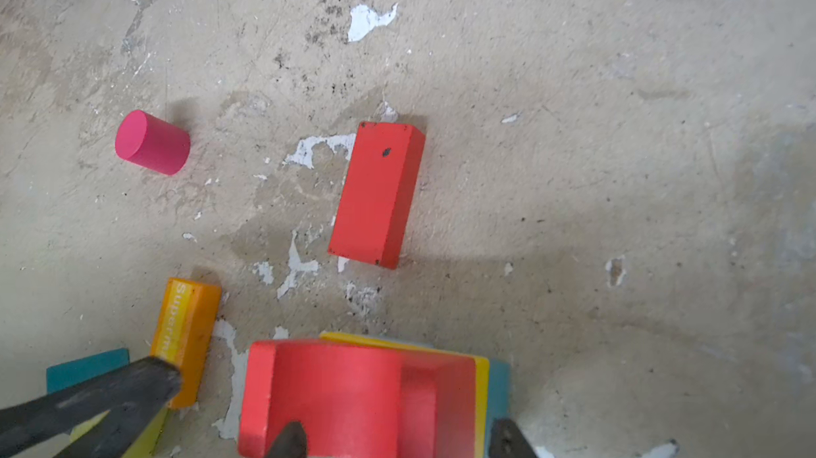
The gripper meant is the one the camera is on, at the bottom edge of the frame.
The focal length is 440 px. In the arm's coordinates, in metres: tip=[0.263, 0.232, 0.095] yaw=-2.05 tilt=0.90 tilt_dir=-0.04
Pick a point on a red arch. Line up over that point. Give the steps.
Red arch: at (351, 396)
Going straight down, the gripper lands at: (413, 439)
Offset right in the image ≈ -0.023 m
Offset up in the image ≈ 0.007 m
Image right, in the arm's axes = (cos(yaw), sin(yaw)) = (cos(-2.05), sin(-2.05)) = (-0.461, -0.887)
Image up, in the arm's axes = (-sin(yaw), cos(yaw)) = (0.887, -0.461)
Move = offset right × image right + offset up × image up = -0.023 × (-0.461, -0.887) + 0.007 × (0.887, -0.461) = (0.017, 0.017) m
Target = tip + move = (0.263, 0.232) + (0.017, 0.017) = (0.280, 0.249) m
Length of the move = √(0.017² + 0.017²) = 0.024 m
Lined up before the move (within 0.02 m)? 0.024 ≥ 0.02, so no
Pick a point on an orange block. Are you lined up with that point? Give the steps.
Orange block: at (183, 336)
Going straight down, the gripper lands at: (413, 439)
Offset right in the image ≈ -0.156 m
Offset up in the image ≈ 0.026 m
Image right, in the arm's axes = (cos(yaw), sin(yaw)) = (cos(-2.05), sin(-2.05)) = (-0.461, -0.887)
Image up, in the arm's axes = (-sin(yaw), cos(yaw)) = (0.887, -0.461)
Move = offset right × image right + offset up × image up = -0.156 × (-0.461, -0.887) + 0.026 × (0.887, -0.461) = (0.095, 0.126) m
Target = tip + move = (0.263, 0.232) + (0.095, 0.126) = (0.358, 0.358) m
Length of the move = √(0.095² + 0.126²) = 0.158 m
Lined up (within 0.02 m)? 0.158 ≥ 0.02, so no
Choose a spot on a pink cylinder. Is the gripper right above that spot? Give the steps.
Pink cylinder: at (153, 142)
Going straight down, the gripper lands at: (413, 439)
Offset right in the image ≈ -0.187 m
Offset up in the image ≈ 0.130 m
Image right, in the arm's axes = (cos(yaw), sin(yaw)) = (cos(-2.05), sin(-2.05)) = (-0.461, -0.887)
Image up, in the arm's axes = (-sin(yaw), cos(yaw)) = (0.887, -0.461)
Move = offset right × image right + offset up × image up = -0.187 × (-0.461, -0.887) + 0.130 × (0.887, -0.461) = (0.202, 0.106) m
Target = tip + move = (0.263, 0.232) + (0.202, 0.106) = (0.465, 0.338) m
Length of the move = √(0.202² + 0.106²) = 0.228 m
Lined up (within 0.02 m)? 0.228 ≥ 0.02, so no
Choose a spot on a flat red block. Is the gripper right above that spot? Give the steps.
Flat red block: at (376, 192)
Going straight down, the gripper lands at: (413, 439)
Offset right in the image ≈ -0.041 m
Offset up in the image ≈ 0.080 m
Image right, in the arm's axes = (cos(yaw), sin(yaw)) = (cos(-2.05), sin(-2.05)) = (-0.461, -0.887)
Image up, in the arm's axes = (-sin(yaw), cos(yaw)) = (0.887, -0.461)
Move = offset right × image right + offset up × image up = -0.041 × (-0.461, -0.887) + 0.080 × (0.887, -0.461) = (0.090, -0.001) m
Target = tip + move = (0.263, 0.232) + (0.090, -0.001) = (0.353, 0.231) m
Length of the move = √(0.090² + (-0.001)²) = 0.090 m
Lined up (within 0.02 m)? 0.090 ≥ 0.02, so no
